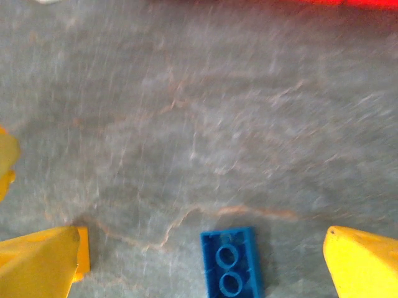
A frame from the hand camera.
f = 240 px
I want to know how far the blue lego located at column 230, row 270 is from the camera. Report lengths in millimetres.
154 millimetres
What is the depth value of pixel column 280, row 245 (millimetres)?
161 millimetres
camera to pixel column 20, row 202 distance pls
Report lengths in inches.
10.7 inches
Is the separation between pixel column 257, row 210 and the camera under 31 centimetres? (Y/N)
Y
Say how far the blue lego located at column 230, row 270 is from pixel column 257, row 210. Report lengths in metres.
0.043 metres
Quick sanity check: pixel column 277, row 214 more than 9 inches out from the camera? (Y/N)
N
